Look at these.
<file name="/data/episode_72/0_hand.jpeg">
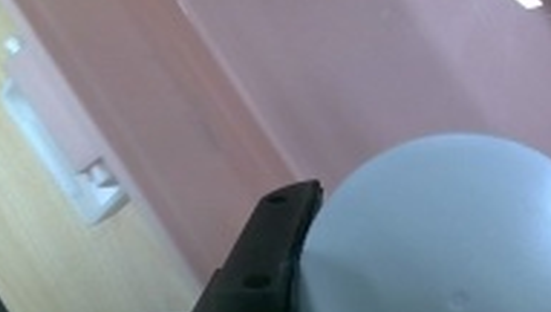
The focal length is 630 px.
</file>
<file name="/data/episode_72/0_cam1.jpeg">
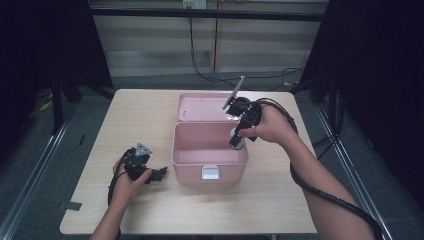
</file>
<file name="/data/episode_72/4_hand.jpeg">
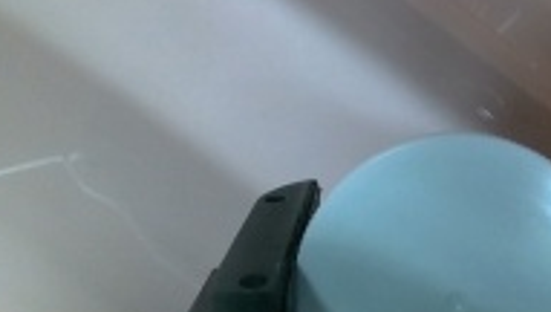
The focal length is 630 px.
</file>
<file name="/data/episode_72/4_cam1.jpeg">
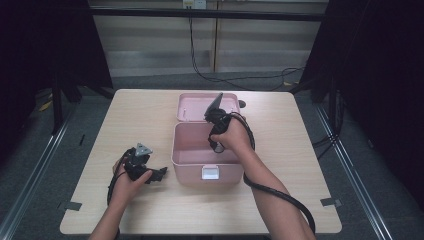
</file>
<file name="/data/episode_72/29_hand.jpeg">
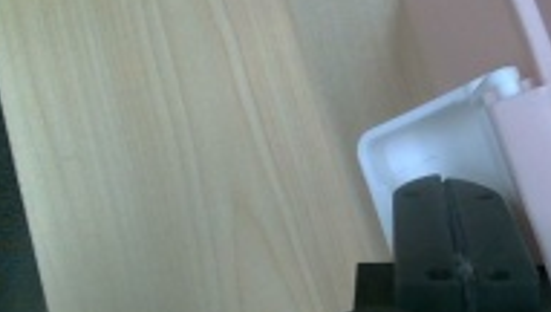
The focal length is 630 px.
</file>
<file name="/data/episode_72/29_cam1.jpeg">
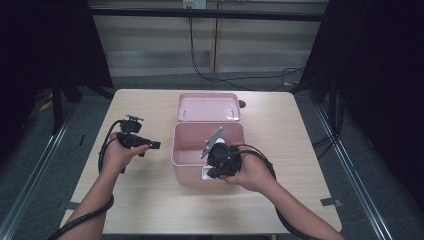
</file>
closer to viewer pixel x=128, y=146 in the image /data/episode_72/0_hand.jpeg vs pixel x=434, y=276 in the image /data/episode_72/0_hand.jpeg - pixel x=434, y=276 in the image /data/episode_72/0_hand.jpeg
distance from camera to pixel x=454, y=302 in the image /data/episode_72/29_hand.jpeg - 75 mm
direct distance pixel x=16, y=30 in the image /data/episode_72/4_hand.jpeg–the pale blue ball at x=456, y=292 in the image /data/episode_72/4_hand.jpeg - 144 mm
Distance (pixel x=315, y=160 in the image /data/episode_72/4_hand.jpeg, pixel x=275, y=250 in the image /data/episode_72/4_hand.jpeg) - 81 mm
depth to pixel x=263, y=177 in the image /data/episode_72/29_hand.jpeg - 219 mm
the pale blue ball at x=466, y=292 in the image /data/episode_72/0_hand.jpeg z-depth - 73 mm
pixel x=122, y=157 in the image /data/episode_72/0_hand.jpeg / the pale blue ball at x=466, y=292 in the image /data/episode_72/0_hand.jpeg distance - 106 mm
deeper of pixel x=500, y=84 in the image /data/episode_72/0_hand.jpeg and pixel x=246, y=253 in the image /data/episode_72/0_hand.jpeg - pixel x=500, y=84 in the image /data/episode_72/0_hand.jpeg
